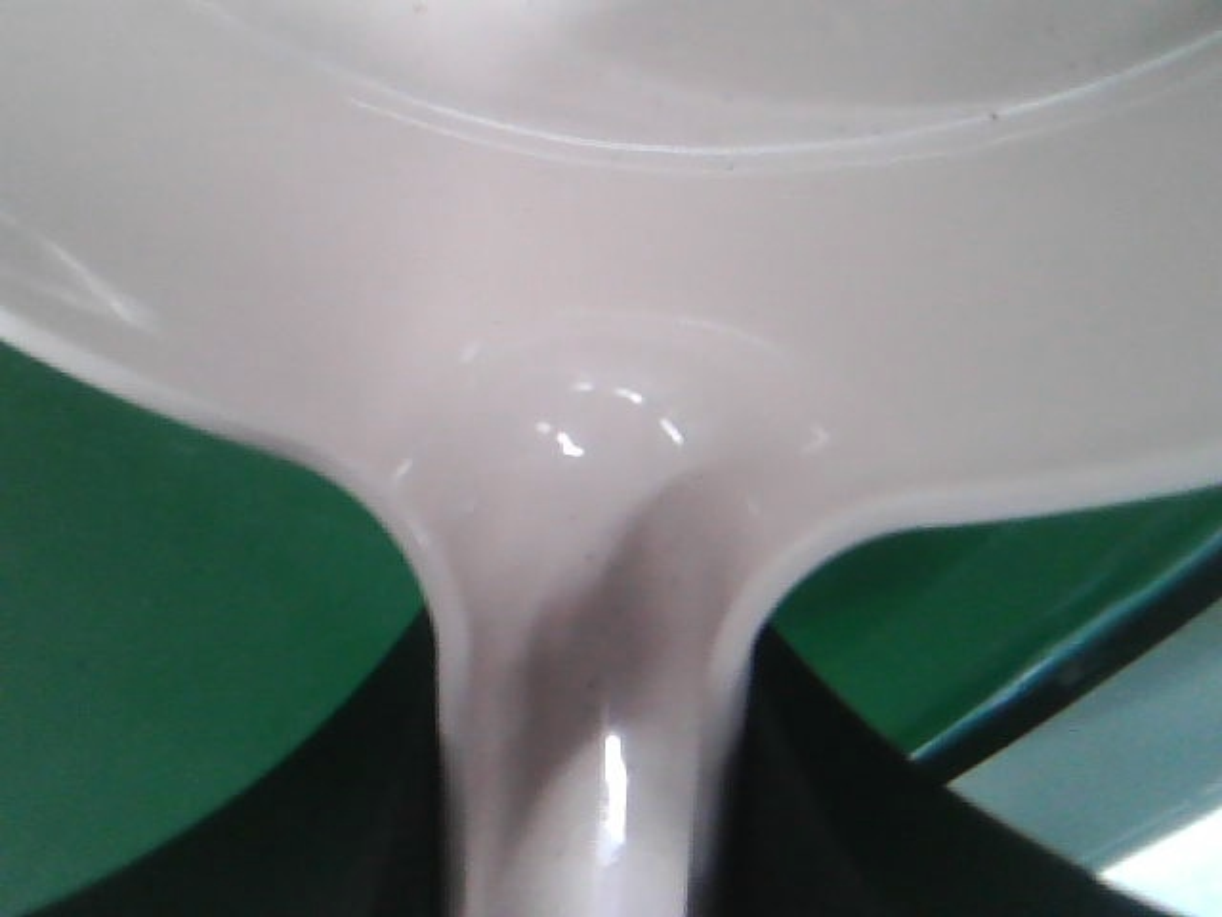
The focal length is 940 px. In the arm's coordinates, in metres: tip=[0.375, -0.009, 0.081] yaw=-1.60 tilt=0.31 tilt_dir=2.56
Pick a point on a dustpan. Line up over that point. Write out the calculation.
Dustpan: at (575, 767)
Spot straight below the gripper: (589, 651)
Error right in the picture ≈ 0.002 m
Error up in the picture ≈ 0.006 m, after correcting for the viewing angle (in raw pixels, the point is below the landing spot)
Picture right, in the arm's axes = (cos(yaw), sin(yaw)) = (cos(-1.60), sin(-1.60)) = (-0.029, -1.000)
Picture up, in the arm's axes = (-sin(yaw), cos(yaw)) = (1.000, -0.029)
Move = error right · picture right + error up · picture up = 0.002 · (-0.029, -1.000) + 0.006 · (1.000, -0.029) = (0.006, -0.002) m
Goal = tip + move = (0.375, -0.009) + (0.006, -0.002) = (0.381, -0.011) m
Length of the move = √(0.006² + (-0.002)²) = 0.006 m
Lined up before moving (within 0.02 m)? 0.006 < 0.02, so yes
